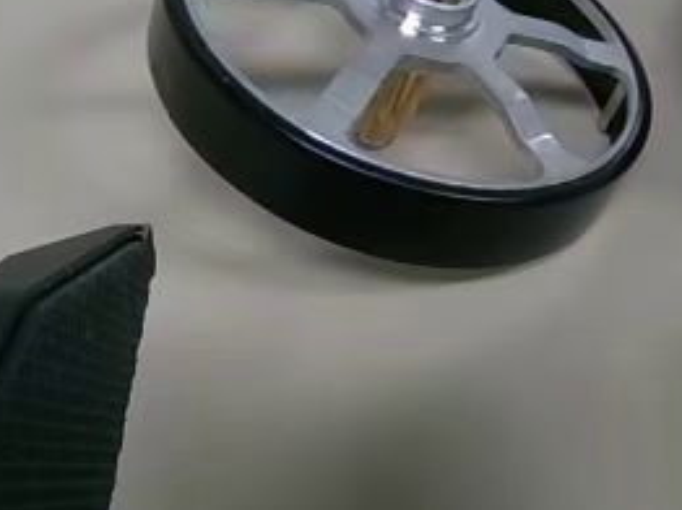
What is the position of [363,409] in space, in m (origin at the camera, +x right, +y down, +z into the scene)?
(0.003, 0.021, 0.139)

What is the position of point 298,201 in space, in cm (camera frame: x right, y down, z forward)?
(-0.6, -0.7, 14.4)

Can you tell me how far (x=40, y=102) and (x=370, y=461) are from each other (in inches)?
3.85

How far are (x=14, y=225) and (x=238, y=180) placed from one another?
0.043m

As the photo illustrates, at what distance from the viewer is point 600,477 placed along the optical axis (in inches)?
5.12

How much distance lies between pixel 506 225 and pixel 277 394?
0.040m

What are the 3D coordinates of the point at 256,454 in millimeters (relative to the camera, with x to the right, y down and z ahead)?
(-11, 26, 133)

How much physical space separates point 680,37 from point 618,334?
8.1cm

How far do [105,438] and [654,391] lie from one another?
7.9 cm

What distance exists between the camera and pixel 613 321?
0.488 ft

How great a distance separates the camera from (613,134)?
0.563 ft

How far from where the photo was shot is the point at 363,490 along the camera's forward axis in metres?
0.130

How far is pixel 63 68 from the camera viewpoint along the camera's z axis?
0.196 m

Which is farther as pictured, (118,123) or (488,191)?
(118,123)

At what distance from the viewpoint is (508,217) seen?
0.146m

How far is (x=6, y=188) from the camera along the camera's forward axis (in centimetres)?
17.4

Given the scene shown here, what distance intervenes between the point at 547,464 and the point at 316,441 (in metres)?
0.030

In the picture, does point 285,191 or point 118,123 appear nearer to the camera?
point 285,191

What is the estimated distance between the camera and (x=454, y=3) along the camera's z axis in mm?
165

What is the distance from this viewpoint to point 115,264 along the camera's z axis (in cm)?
9.4
